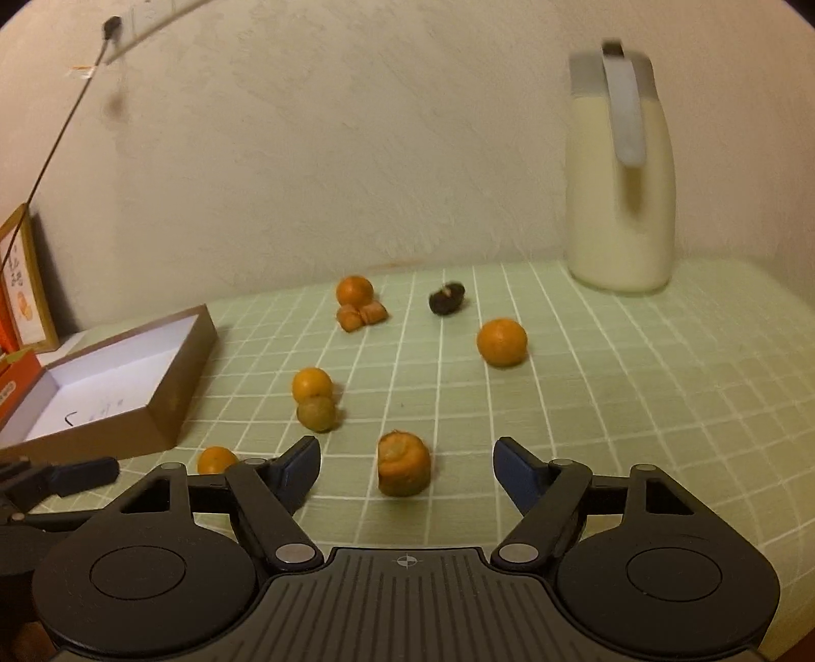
Q: Panning a tight window horizontally from the orange at (502, 341) toward the green fruit at (315, 412): is that a pan to the left or right?
A: left
Q: With y measured upward from the image's bottom edge, which of the cream thermos jug at (621, 185) or the dark fruit at (448, 300) comes first when sorting by y ascending?
A: the dark fruit
Q: Imagine a barrier running down the right edge of the frame. Which would be nearer to it sideways, the orange at (502, 341) or the green fruit at (315, 412)?
A: the orange
